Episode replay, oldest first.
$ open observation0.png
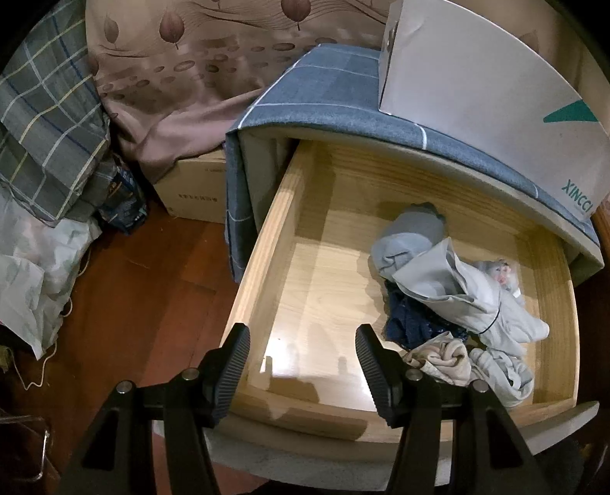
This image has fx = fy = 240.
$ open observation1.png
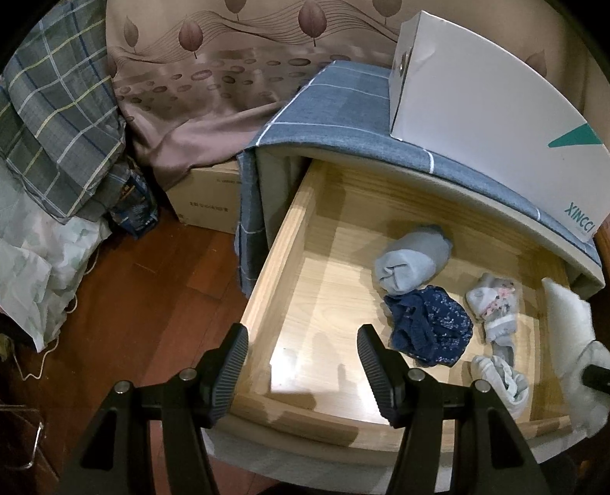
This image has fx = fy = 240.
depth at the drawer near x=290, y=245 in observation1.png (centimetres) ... 19
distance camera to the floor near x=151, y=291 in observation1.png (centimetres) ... 55
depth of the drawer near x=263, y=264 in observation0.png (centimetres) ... 16
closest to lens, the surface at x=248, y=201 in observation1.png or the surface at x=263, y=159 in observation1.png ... surface at x=263, y=159 in observation1.png
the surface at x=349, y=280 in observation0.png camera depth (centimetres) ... 23
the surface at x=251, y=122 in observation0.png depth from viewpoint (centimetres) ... 14
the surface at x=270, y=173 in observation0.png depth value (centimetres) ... 20
